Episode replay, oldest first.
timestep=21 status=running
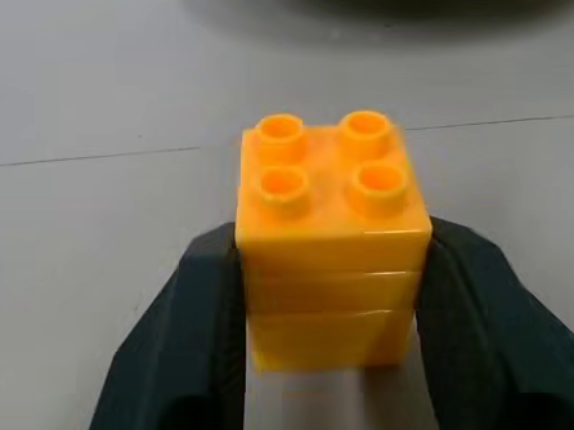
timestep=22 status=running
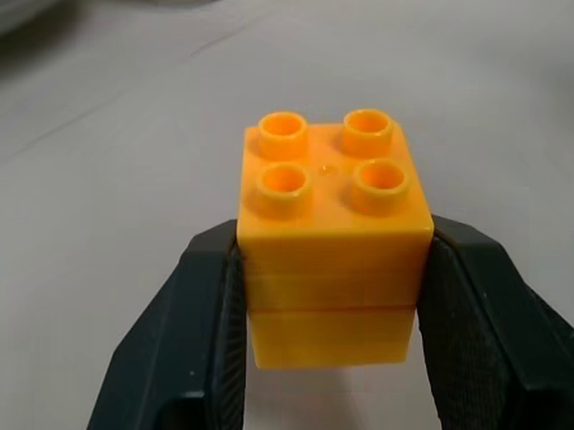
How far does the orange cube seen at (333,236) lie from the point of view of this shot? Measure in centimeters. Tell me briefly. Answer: 8.2 cm from the camera.
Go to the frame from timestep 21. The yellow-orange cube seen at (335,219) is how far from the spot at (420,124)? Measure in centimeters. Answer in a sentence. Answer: They're about 9.5 cm apart.
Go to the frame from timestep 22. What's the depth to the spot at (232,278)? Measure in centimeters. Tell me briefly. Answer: 7.6 cm from the camera.
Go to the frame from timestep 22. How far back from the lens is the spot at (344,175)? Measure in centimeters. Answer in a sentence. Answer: I'd say 9.2 cm.
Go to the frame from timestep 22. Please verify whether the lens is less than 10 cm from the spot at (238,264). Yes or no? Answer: Yes
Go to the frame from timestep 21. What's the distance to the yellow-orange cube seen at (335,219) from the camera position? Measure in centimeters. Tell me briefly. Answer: 8.3 cm from the camera.
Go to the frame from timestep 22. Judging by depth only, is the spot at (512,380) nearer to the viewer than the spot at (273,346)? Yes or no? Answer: Yes
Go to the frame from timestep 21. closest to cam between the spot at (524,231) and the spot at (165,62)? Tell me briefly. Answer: Should be the spot at (524,231).
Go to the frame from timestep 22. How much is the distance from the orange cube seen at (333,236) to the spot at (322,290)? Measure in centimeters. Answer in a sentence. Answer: That's roughly 1.3 cm.
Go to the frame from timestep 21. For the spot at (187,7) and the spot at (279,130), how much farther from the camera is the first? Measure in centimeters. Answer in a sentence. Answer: The spot at (187,7) is 16.1 cm farther back.
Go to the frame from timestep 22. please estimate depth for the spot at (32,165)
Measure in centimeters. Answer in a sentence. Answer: The spot at (32,165) sits about 19.2 cm away.
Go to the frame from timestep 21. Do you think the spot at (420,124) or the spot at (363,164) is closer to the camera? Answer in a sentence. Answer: The spot at (363,164) sits closer.
